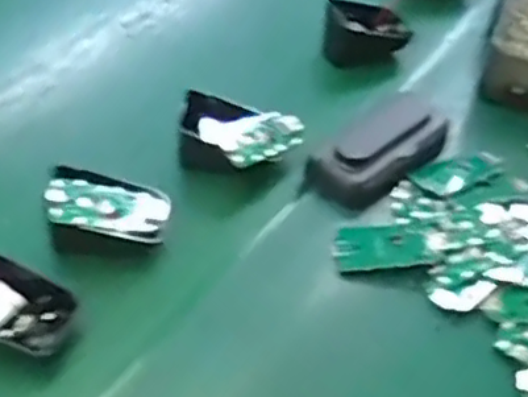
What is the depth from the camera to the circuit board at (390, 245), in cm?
47.5
